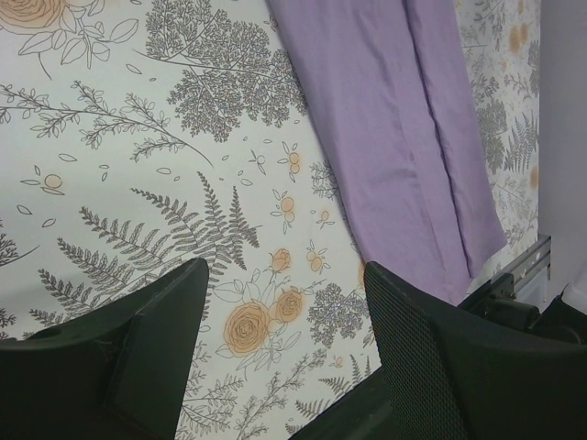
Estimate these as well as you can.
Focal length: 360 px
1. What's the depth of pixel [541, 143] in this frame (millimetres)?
653 mm
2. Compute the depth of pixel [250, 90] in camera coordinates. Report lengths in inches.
9.9 in
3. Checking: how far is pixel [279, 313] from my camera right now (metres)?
0.286 m
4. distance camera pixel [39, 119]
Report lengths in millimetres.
177 mm
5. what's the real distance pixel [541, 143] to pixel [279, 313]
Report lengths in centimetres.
63.9 cm
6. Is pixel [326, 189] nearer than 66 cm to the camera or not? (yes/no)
yes
